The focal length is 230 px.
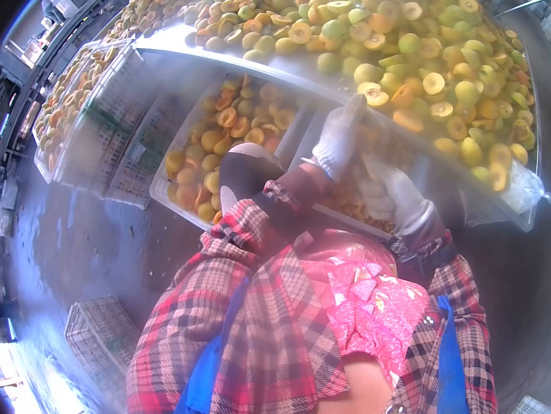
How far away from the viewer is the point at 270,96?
0.70 meters

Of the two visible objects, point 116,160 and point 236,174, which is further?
point 116,160

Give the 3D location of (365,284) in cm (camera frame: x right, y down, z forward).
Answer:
(11.1, 9.7, 26.1)

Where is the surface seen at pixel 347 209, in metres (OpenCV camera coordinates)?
(0.215, 0.006, 0.673)

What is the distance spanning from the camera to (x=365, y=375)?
0.15 meters

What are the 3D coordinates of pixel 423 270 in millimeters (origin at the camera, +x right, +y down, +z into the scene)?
(217, 94, 284)

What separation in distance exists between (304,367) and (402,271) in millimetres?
237

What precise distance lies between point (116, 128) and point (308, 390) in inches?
37.11

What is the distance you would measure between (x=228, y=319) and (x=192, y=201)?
583 mm

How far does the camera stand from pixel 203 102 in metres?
0.72

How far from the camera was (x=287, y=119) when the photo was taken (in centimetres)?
66.6

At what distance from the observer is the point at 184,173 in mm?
709

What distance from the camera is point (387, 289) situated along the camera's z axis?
0.26m

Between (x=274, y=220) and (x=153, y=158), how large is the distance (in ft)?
2.87

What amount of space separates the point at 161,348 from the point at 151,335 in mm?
33

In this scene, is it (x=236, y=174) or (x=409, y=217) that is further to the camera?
(x=236, y=174)

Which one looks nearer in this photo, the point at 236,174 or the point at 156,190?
the point at 236,174

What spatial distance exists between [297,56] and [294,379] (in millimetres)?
665

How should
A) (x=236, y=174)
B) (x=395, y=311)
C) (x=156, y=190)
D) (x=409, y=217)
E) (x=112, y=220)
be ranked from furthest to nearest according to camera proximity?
(x=112, y=220) → (x=156, y=190) → (x=236, y=174) → (x=409, y=217) → (x=395, y=311)

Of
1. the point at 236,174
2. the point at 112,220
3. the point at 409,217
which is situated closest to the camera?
the point at 409,217

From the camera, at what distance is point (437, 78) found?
37.9 cm

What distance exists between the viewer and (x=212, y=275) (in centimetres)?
25.0

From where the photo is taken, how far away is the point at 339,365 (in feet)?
0.49
